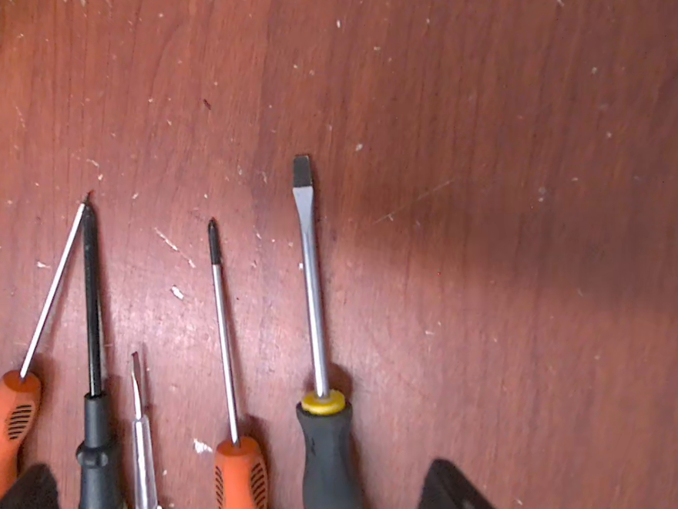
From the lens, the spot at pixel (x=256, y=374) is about 18.9 cm away.
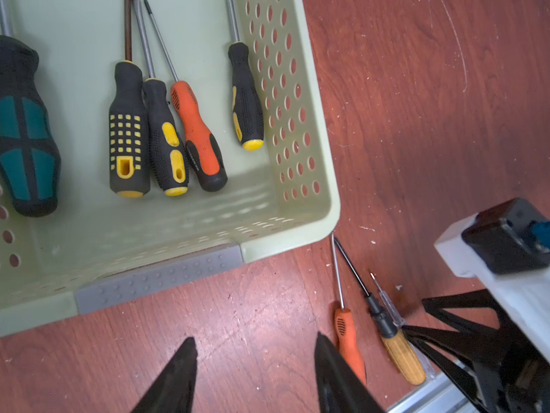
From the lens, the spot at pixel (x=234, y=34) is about 20.5 cm away.
